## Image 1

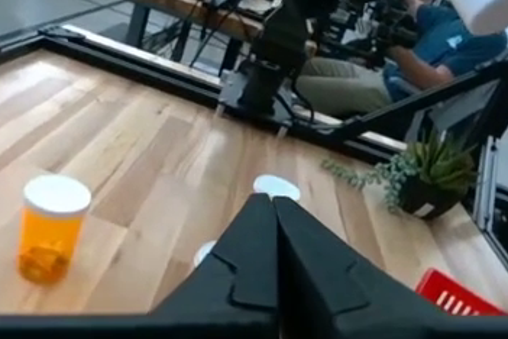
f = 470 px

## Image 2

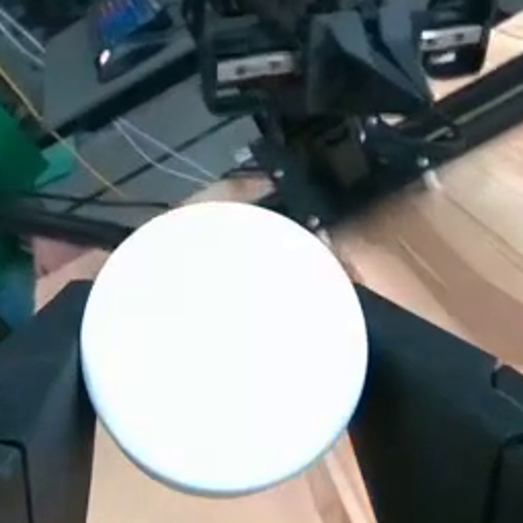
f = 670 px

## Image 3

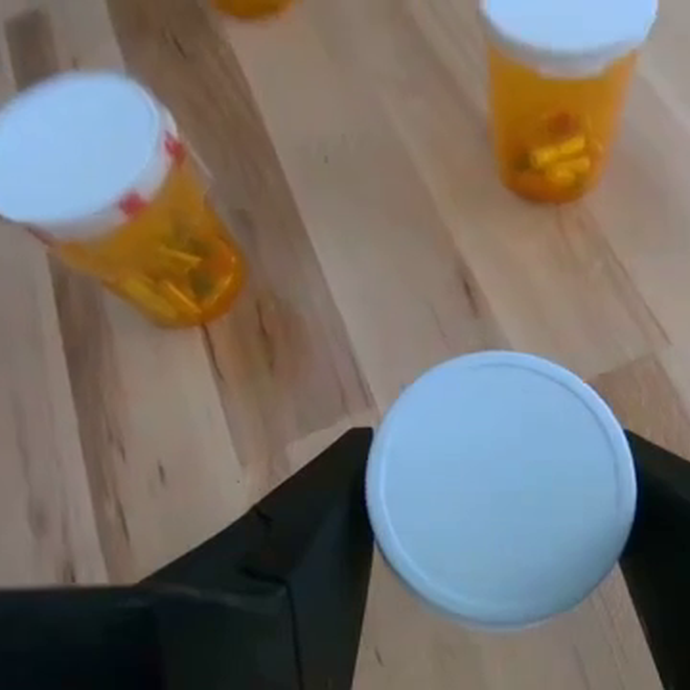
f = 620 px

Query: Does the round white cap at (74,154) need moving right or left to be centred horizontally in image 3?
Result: Right.
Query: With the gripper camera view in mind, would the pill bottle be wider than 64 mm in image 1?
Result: No.
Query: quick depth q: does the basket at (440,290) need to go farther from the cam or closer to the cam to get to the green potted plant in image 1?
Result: Farther.
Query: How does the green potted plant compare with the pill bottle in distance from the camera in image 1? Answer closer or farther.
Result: Farther.
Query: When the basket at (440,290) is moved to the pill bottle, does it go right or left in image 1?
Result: Left.
